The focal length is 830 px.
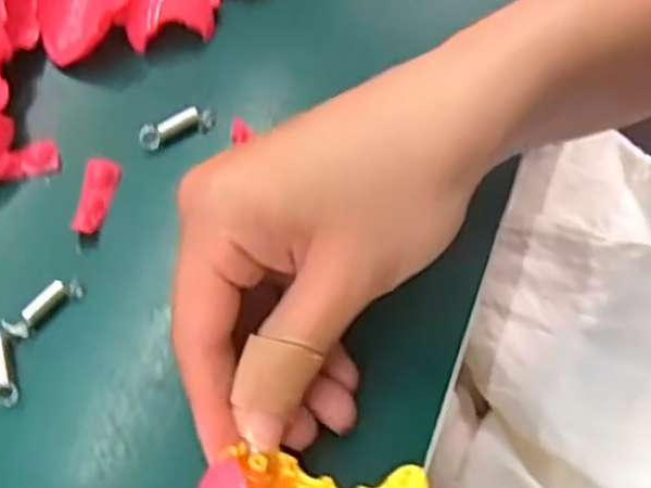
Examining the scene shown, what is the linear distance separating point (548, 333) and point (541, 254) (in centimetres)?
4.2

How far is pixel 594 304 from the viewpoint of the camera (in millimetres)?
384

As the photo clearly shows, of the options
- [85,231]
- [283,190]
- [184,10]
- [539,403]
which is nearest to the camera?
[283,190]

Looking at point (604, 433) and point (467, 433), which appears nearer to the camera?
point (604, 433)

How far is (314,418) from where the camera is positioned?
0.242 metres

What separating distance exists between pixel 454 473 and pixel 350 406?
132 mm

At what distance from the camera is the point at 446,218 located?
0.723ft

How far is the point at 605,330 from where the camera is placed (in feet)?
1.208

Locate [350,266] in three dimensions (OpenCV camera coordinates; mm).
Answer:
(7, 6, 215)

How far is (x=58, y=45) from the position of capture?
0.302 m

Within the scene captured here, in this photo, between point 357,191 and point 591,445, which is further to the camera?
point 591,445

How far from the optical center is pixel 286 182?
8.28 inches

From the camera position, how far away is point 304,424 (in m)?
0.240

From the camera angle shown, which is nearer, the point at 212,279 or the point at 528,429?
the point at 212,279

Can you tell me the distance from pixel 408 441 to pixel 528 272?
0.508ft

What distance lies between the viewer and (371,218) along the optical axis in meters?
0.213

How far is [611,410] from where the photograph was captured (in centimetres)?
34.0

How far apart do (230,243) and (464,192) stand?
0.063 metres

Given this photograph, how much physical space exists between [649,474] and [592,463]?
21 mm

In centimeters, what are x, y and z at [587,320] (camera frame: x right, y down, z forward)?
(11.8, 3.5, 38.0)

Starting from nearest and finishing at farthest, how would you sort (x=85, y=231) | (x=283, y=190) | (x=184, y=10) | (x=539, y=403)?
(x=283, y=190) → (x=85, y=231) → (x=184, y=10) → (x=539, y=403)

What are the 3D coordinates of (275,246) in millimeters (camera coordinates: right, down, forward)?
(-13, 1, 217)

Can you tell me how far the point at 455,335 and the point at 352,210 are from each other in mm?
87
